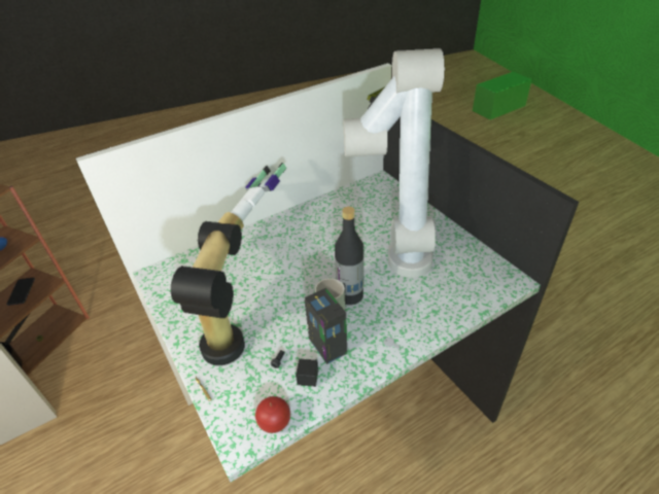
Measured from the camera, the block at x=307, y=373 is 1.12 m away.
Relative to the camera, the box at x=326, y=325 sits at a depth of 1.09 m.
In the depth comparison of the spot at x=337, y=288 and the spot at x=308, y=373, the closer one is the spot at x=308, y=373.
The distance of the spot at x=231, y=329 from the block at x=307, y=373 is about 0.22 m.
